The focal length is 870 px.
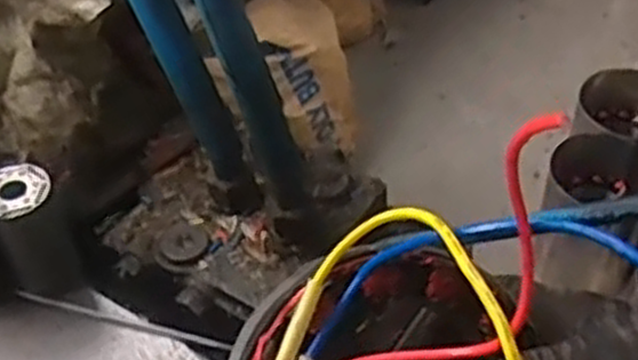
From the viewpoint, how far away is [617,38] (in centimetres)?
132.6

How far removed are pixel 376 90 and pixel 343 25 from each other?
4.37 inches

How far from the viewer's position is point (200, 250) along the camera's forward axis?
62.4 centimetres

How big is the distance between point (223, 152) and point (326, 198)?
0.089m

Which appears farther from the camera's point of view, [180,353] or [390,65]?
[390,65]

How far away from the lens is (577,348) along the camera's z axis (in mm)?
284

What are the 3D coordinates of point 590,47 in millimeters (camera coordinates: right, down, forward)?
(419, -205, 1334)

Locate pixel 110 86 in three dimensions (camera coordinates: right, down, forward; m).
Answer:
(-0.166, -0.075, 0.701)

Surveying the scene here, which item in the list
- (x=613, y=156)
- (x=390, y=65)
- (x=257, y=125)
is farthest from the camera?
(x=390, y=65)

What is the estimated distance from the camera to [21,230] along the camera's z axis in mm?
473

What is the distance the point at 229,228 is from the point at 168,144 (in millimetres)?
116

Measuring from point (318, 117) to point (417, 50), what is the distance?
13.18 inches

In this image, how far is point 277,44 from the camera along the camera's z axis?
104.8cm

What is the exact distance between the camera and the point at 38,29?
0.657 meters

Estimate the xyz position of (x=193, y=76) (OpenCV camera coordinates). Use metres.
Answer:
(-0.082, -0.069, 0.578)

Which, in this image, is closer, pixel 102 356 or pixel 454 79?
pixel 102 356

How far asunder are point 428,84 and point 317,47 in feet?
1.027

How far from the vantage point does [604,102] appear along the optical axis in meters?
1.041

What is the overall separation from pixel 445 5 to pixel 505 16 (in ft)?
0.329

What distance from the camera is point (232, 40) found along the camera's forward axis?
1.681 ft

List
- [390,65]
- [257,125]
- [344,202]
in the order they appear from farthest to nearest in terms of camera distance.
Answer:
[390,65] → [344,202] → [257,125]

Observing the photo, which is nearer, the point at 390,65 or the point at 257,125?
the point at 257,125

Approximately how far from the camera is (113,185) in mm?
694
